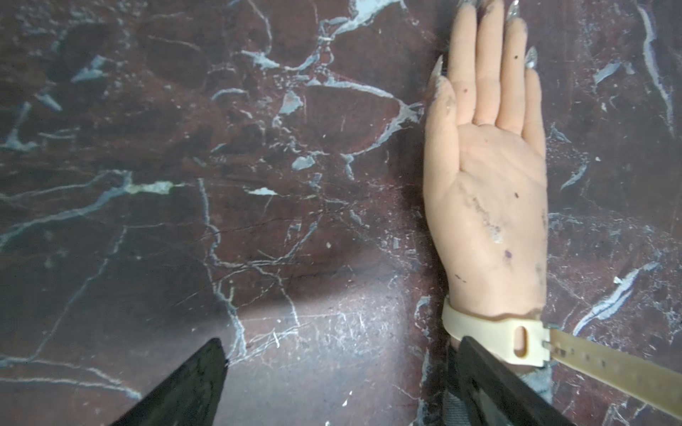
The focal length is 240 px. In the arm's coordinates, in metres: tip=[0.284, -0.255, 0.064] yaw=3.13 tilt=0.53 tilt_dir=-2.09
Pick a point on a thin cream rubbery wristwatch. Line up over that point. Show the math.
Thin cream rubbery wristwatch: pixel (616, 370)
Spot straight below the gripper: (316, 301)
Error right in the picture ≈ 0.110 m
Error up in the picture ≈ -0.011 m
Picture right, in the arm's axes = (cos(yaw), sin(yaw)) = (cos(3.13), sin(3.13)) = (-1.000, 0.012)
Picture up, in the arm's axes = (-sin(yaw), cos(yaw)) = (-0.012, -1.000)
Move = error right × picture right + error up × picture up = 0.110 × (-1.000, 0.012) + (-0.011) × (-0.012, -1.000) = (-0.110, 0.012) m
Target = tip + move = (0.284, -0.255) + (-0.110, 0.012) = (0.174, -0.243) m
Length of the move = √((-0.110)² + 0.012²) = 0.111 m
Already lined up (within 0.02 m)? 0.111 ≥ 0.02, so no
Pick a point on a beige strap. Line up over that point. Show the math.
Beige strap: pixel (493, 333)
Spot straight below the gripper: (316, 301)
Error right in the picture ≈ 0.082 m
Error up in the picture ≈ -0.007 m
Picture right, in the arm's axes = (cos(yaw), sin(yaw)) = (cos(3.13), sin(3.13)) = (-1.000, 0.012)
Picture up, in the arm's axes = (-sin(yaw), cos(yaw)) = (-0.012, -1.000)
Move = error right × picture right + error up × picture up = 0.082 × (-1.000, 0.012) + (-0.007) × (-0.012, -1.000) = (-0.082, 0.008) m
Target = tip + move = (0.284, -0.255) + (-0.082, 0.008) = (0.202, -0.247) m
Length of the move = √((-0.082)² + 0.008²) = 0.082 m
Already lined up (within 0.02 m)? 0.082 ≥ 0.02, so no
